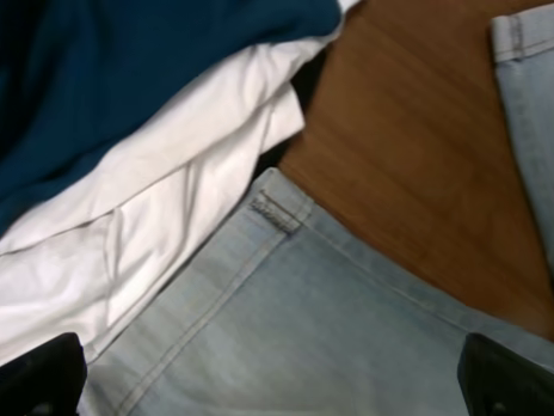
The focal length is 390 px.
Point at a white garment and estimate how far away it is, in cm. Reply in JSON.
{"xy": [81, 262], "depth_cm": 20.3}
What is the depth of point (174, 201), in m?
0.221
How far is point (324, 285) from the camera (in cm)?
26.2
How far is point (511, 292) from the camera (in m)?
0.297
